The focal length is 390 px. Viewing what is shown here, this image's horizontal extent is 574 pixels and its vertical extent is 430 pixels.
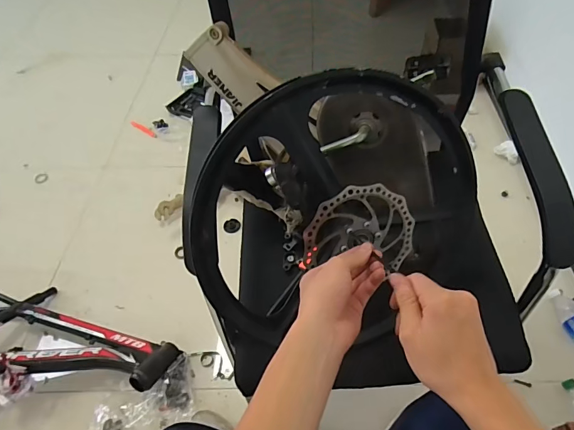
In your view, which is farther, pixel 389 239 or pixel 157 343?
pixel 157 343

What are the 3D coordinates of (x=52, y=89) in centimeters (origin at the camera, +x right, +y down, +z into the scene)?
(-108.9, -58.9, 191.9)

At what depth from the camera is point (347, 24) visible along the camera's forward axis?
210.6 cm

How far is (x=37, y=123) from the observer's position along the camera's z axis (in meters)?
1.719

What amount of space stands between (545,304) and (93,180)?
1.594m

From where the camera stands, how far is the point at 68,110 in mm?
1805

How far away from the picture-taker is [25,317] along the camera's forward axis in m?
1.155

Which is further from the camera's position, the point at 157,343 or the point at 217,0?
the point at 157,343

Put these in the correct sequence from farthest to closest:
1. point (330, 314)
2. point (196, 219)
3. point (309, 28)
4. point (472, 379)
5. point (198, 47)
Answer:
point (309, 28) > point (198, 47) > point (196, 219) > point (330, 314) > point (472, 379)

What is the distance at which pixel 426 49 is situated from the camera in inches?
68.79

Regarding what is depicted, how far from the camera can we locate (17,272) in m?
1.469

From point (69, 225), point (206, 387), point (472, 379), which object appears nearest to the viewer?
point (472, 379)

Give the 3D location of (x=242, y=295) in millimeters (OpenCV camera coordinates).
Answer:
(-79, 147, 718)

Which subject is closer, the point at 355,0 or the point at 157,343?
the point at 157,343

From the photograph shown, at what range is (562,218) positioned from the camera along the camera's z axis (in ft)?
1.616

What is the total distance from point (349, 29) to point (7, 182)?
1.717 meters

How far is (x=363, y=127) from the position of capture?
0.532 meters

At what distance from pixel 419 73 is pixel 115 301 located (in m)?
1.072

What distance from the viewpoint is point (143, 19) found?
2.361 metres

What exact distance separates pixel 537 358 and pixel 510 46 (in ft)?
3.776

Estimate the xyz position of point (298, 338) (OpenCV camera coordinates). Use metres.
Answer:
(0.011, 0.109, 0.341)

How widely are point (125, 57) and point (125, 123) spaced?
57.6 cm

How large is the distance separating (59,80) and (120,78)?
275mm
